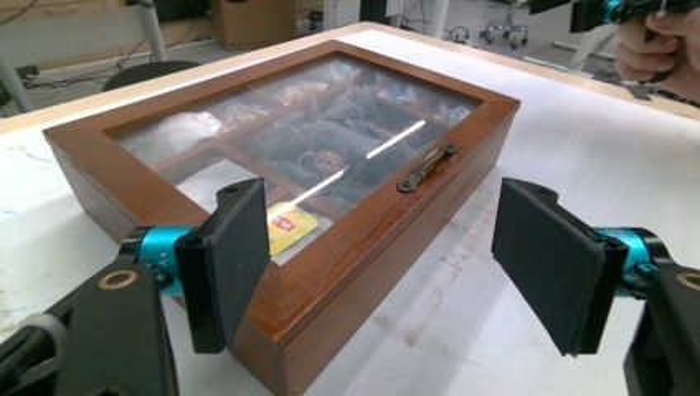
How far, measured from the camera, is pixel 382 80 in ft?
1.03

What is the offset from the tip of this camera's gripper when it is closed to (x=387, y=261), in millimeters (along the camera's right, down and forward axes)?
(8, 23, 61)

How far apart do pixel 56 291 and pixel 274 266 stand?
13.8 centimetres

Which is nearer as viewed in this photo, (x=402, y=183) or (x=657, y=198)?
(x=402, y=183)

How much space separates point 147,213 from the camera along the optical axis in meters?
0.16

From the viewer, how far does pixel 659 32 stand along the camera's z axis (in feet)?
0.96

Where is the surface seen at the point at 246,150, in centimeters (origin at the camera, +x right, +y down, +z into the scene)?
(-6.3, -2.8, 21.6)

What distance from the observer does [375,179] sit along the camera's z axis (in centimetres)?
20.7

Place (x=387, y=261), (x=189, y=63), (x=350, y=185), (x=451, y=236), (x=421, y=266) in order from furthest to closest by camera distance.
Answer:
(x=189, y=63) → (x=451, y=236) → (x=421, y=266) → (x=350, y=185) → (x=387, y=261)

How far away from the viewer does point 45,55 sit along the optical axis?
1.41 meters

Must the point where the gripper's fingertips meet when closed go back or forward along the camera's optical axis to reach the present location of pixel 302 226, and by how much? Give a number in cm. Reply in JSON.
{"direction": "forward", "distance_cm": 5.4}

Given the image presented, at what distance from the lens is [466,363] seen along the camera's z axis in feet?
0.58

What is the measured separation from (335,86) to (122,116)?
15.7 cm

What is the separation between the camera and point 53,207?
24.0 centimetres

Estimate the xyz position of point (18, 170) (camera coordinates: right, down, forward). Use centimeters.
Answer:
(-24.8, -2.0, 26.6)

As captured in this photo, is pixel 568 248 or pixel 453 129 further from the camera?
pixel 453 129

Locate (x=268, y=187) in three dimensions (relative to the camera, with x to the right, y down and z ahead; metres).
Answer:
(-0.044, -0.006, 0.192)

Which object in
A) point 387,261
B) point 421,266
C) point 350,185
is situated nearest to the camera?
point 387,261

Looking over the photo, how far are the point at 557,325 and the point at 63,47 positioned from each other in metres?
1.91

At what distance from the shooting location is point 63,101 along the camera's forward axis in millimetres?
1707

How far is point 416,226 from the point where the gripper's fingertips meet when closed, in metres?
0.08

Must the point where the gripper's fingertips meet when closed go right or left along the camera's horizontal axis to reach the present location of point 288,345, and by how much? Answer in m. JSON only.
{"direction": "left", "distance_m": 0.032}

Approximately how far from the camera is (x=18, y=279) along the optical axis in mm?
195

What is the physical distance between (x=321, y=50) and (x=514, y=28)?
3264 millimetres

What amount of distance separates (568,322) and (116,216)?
0.20 metres

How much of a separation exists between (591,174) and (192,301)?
1.160ft

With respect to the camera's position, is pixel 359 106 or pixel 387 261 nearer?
pixel 387 261
